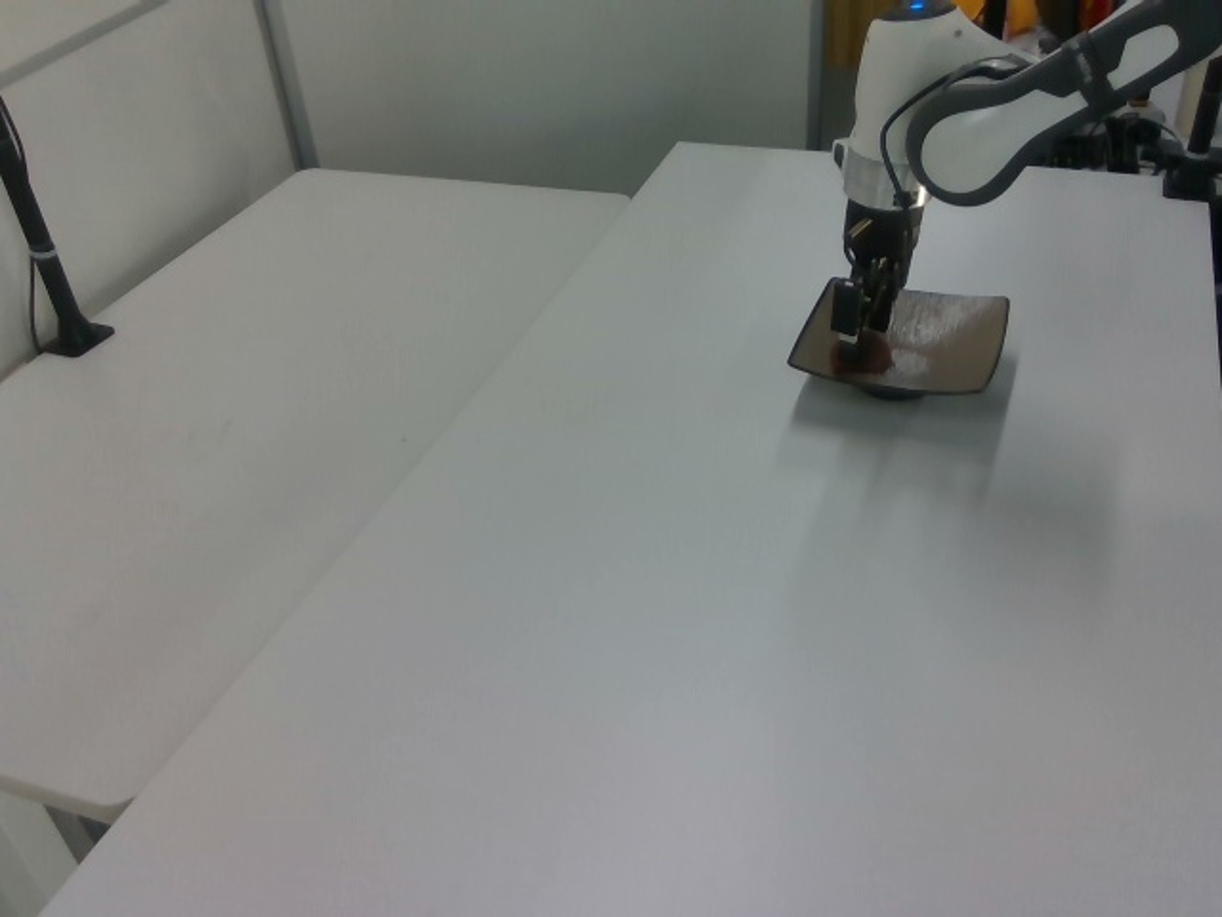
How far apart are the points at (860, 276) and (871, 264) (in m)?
0.016
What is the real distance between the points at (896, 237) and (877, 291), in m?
0.064
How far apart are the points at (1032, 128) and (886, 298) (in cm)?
33.4
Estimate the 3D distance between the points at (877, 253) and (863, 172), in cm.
8.5
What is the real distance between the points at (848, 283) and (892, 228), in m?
0.067
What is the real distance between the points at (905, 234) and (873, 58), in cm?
17.7
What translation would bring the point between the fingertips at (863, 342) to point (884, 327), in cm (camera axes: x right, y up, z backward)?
2.6, 1.8, -1.3
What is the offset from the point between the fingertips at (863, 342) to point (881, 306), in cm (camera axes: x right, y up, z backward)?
1.9, 4.0, -0.2
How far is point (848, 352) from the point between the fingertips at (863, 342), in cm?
4.7
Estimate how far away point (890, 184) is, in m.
1.103
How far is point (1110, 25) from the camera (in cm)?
89.4
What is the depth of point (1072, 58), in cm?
90.7
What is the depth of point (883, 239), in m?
1.146
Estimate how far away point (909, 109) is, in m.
1.058
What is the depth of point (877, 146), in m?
1.090
